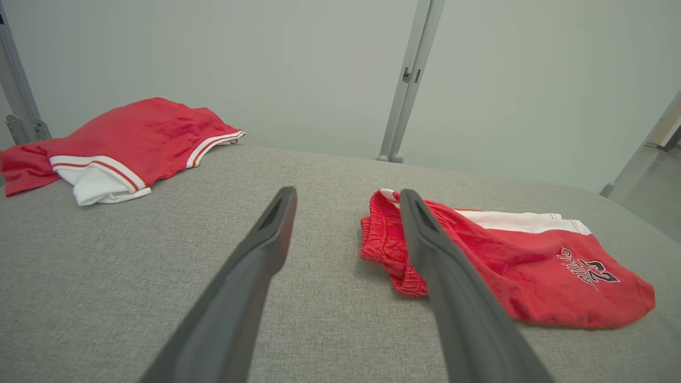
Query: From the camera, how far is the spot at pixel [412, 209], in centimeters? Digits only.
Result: 9.0
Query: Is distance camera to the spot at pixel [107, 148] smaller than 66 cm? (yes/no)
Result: Yes
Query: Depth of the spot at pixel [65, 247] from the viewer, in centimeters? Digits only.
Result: 21.4
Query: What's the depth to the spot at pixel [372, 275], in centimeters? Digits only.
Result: 24.1
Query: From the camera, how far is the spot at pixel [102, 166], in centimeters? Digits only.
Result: 27.6
